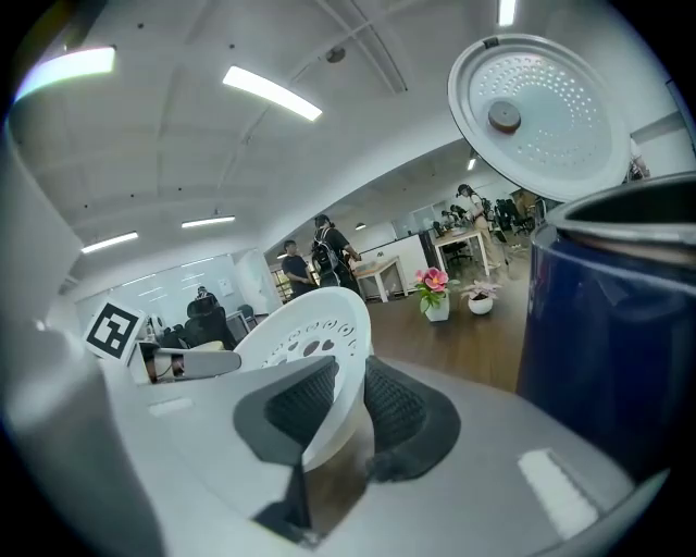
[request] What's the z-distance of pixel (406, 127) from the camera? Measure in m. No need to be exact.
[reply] 2.0
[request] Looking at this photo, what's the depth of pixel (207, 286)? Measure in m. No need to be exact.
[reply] 3.7
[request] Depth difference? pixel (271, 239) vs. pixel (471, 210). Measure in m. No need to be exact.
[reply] 2.2
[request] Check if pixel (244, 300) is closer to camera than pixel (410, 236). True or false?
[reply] False
